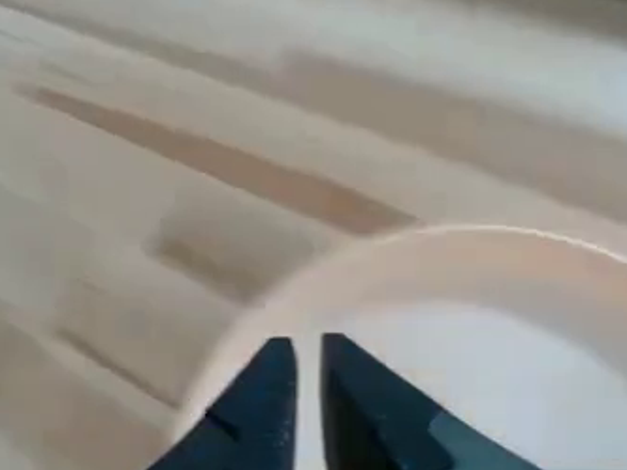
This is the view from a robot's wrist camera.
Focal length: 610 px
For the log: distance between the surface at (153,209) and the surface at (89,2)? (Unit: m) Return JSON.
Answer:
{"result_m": 0.137}
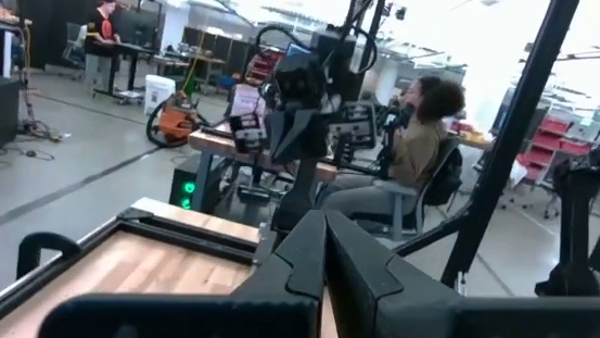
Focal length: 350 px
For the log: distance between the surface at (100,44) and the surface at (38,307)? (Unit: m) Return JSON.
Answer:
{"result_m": 5.854}
